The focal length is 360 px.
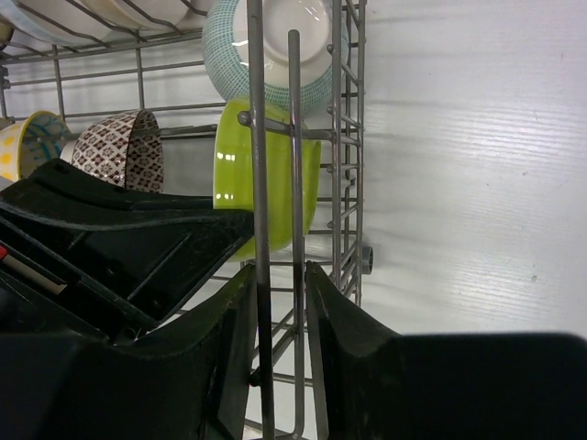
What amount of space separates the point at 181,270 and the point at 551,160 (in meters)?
0.30

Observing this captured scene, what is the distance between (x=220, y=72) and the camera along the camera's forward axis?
25.8 centimetres

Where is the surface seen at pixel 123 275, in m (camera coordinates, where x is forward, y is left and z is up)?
(0.186, 0.088, -0.027)

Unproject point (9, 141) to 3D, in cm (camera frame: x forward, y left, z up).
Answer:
(29.6, 23.6, 6.7)

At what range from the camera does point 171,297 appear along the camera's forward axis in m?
0.20

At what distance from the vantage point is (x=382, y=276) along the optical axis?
1.165ft

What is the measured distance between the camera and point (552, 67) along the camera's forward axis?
0.29m

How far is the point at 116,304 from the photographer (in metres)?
0.18

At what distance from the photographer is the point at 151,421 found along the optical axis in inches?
2.00

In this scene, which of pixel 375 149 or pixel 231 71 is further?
pixel 375 149

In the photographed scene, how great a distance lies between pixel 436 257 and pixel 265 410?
0.825 feet

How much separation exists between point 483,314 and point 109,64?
1.485 ft

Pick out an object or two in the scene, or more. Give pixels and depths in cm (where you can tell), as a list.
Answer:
- green bowl (279, 185): 19.3 cm
- teal patterned bowl (266, 46)

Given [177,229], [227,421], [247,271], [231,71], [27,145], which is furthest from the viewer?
[27,145]

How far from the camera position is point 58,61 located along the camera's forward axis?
39.6cm

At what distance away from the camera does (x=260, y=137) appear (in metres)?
0.12

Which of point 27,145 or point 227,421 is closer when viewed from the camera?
point 227,421

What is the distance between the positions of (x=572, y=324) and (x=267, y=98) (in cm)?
32.2
